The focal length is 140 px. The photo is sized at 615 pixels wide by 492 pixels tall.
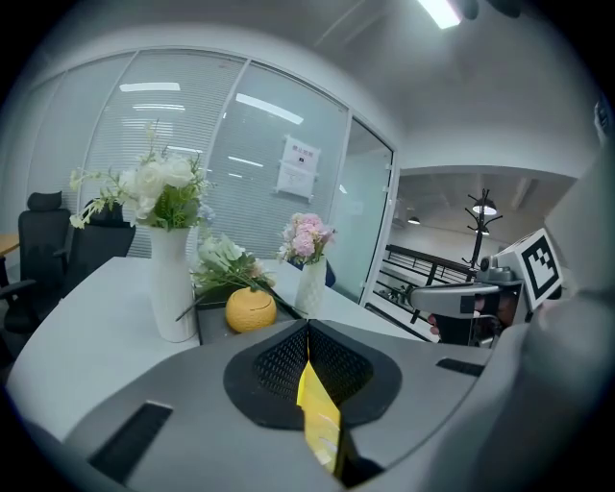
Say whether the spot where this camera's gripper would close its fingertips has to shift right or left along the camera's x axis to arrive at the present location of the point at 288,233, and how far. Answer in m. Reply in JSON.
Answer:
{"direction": "left", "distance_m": 0.048}

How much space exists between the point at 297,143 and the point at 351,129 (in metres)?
0.869

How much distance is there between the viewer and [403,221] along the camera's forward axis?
4.226 metres

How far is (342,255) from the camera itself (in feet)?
7.053

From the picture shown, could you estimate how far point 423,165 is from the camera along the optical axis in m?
1.543

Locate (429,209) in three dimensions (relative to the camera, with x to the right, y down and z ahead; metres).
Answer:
(3.907, -1.217, 3.731)

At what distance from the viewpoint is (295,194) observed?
3.882 feet

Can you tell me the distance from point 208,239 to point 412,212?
5.434m

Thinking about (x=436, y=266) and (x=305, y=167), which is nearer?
(x=305, y=167)

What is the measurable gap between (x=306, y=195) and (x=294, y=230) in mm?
999

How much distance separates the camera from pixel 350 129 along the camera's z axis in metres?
1.263

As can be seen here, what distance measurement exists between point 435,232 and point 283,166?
4.963 metres

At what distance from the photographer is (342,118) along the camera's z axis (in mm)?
1208

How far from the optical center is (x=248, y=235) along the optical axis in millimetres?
1074

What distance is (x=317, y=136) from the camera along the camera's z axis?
114.2 centimetres

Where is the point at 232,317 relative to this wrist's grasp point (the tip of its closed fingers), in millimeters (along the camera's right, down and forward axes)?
(-137, 67, 112)

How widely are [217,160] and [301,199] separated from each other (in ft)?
2.369

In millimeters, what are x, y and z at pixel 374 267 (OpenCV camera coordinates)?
(947, 273, 1902)

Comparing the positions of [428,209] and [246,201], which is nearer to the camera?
[246,201]

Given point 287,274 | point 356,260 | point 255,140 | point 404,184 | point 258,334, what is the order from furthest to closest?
1. point 404,184
2. point 356,260
3. point 255,140
4. point 287,274
5. point 258,334

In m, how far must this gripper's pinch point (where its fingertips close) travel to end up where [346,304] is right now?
0.491

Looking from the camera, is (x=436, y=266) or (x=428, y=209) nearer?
(x=436, y=266)

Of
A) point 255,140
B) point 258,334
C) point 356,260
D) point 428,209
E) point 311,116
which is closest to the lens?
point 258,334

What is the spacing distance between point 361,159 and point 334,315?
218.2 centimetres

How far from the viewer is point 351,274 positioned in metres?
2.094

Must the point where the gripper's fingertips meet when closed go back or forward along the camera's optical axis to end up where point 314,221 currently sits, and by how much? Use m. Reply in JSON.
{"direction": "forward", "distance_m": 0.206}

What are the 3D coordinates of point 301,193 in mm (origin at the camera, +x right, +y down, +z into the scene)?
(-44, -469, 1201)
